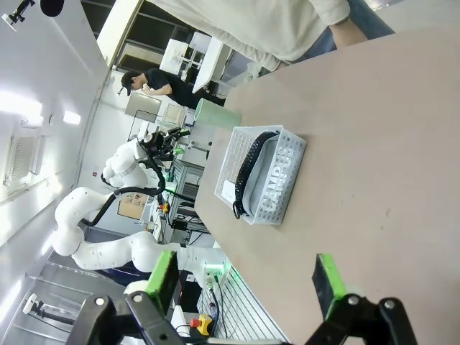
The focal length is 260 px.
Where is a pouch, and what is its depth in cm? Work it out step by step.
Position in the image: (259, 172)
Opposite edges: (238, 219), (266, 132)
Size in the image = √((266 - 238)² + (219 - 132)²) = 91 px
Real size ≈ 20.2 cm
Depth = focal length · real size / size in the image = 260 · 20.2 / 91 = 57.7 cm
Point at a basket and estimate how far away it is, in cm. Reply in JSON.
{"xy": [291, 168], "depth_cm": 54.6}
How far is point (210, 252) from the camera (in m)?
1.086
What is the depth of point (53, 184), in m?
3.918
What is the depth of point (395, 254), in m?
0.289
